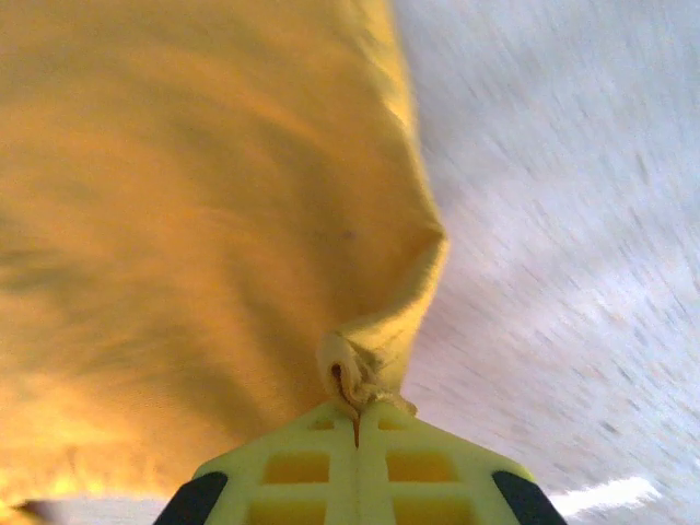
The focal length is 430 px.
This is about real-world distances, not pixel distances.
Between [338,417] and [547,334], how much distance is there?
0.440ft

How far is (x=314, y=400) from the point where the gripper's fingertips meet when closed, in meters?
0.135

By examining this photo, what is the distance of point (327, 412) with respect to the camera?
84 mm

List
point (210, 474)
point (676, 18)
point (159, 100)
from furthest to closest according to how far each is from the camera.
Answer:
point (159, 100) → point (676, 18) → point (210, 474)

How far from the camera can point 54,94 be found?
0.242 metres

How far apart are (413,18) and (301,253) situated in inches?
5.04

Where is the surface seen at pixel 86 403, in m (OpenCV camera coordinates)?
(-0.154, 0.079, 0.246)

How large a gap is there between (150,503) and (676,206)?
1.080 feet

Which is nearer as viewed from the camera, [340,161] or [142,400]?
[340,161]

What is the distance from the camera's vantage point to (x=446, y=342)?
20.1cm

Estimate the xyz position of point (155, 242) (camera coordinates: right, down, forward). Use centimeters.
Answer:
(-11.1, -1.4, 24.1)

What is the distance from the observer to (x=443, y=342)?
0.202 meters

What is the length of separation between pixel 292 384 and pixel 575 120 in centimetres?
18.2

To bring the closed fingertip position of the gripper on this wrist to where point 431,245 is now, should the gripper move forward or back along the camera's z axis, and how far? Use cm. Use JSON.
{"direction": "forward", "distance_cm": 10.7}

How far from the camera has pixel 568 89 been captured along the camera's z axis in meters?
0.181

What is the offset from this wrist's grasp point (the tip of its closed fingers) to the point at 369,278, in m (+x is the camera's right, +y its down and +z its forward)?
(0.007, -0.029, 0.119)

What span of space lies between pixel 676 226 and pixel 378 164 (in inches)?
4.96

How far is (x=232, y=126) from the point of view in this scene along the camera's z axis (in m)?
0.226

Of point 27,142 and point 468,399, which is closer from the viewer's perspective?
point 468,399

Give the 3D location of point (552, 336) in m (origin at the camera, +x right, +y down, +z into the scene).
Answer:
(0.087, 0.030, 0.184)

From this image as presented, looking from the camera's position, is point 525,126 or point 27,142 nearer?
point 525,126

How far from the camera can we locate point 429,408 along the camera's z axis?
0.205 metres

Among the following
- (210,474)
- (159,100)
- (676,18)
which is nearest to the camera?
(210,474)

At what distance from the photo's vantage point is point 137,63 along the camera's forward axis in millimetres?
233

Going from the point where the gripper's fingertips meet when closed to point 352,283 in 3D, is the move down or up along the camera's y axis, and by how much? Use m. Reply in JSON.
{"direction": "up", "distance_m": 0.026}

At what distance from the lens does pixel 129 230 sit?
0.799 feet
